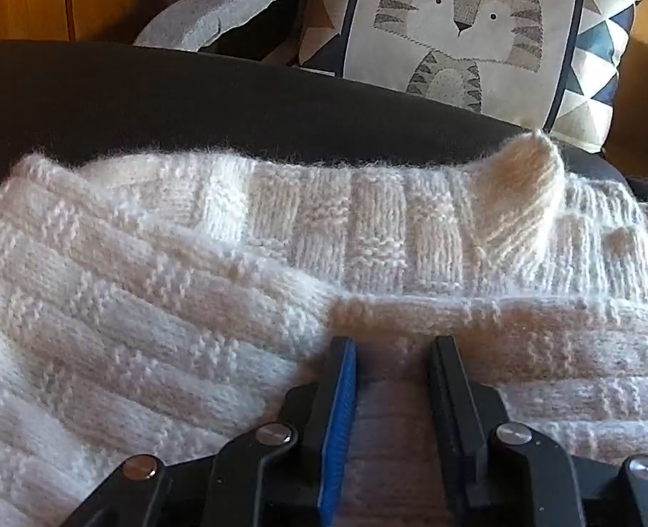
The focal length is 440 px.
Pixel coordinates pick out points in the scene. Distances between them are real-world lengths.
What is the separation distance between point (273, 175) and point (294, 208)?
0.061 ft

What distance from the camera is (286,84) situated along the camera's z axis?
0.865 ft

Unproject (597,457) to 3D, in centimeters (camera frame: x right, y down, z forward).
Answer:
(7.0, 5.4, 9.2)

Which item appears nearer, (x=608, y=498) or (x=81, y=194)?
(x=608, y=498)

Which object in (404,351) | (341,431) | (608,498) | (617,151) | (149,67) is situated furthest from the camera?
(617,151)

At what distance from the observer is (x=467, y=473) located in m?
0.07

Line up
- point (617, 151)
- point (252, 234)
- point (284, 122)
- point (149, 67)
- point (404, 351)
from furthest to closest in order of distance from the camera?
point (617, 151), point (149, 67), point (284, 122), point (252, 234), point (404, 351)

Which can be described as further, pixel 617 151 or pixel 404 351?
pixel 617 151

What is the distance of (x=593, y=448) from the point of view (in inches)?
3.68

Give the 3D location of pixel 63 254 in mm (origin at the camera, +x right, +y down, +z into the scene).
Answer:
(-87, -1, 127)

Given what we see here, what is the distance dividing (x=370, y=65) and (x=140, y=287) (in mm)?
564

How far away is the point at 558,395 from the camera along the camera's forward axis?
10.5 centimetres

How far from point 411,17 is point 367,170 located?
19.62 inches

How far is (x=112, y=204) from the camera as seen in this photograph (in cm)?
13.6

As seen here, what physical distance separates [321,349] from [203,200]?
2.71 inches

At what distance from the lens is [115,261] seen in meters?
0.13

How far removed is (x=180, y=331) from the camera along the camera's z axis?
122mm

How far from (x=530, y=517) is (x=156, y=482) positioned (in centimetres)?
6.4

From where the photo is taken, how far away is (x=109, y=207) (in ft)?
0.44

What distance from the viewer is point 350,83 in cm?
27.1

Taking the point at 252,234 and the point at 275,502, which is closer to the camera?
the point at 275,502

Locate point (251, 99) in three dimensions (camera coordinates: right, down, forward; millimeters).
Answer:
(-46, -98, 251)

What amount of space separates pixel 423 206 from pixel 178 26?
0.36 meters
